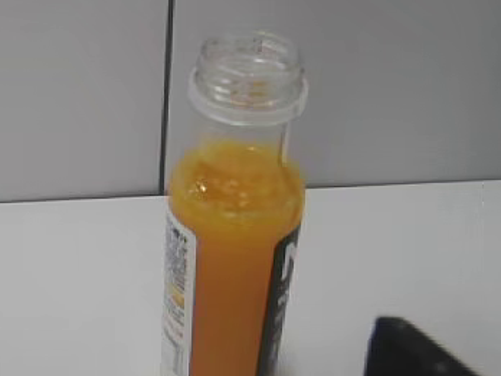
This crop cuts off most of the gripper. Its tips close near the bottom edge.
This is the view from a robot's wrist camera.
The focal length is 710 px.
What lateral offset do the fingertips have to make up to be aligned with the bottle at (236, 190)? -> Right 0.02 m.
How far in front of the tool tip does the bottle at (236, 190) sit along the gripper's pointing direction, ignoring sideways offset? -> Roughly 0.13 m.
